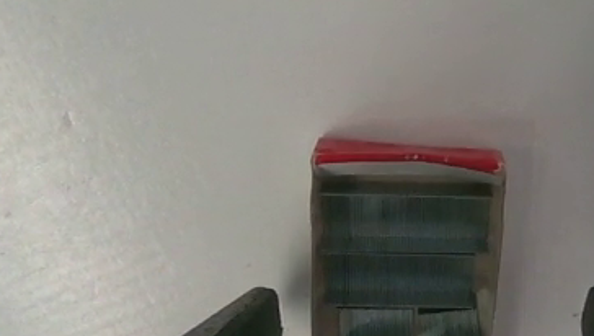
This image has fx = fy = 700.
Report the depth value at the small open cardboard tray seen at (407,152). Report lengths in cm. Around 13.8 cm
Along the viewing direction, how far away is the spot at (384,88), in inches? Around 5.5 in
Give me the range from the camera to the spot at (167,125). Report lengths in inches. Around 5.9 in
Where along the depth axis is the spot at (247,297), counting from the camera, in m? Around 0.137 m
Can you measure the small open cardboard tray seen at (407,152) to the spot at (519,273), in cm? Around 3.9 cm
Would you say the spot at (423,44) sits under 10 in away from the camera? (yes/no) Yes
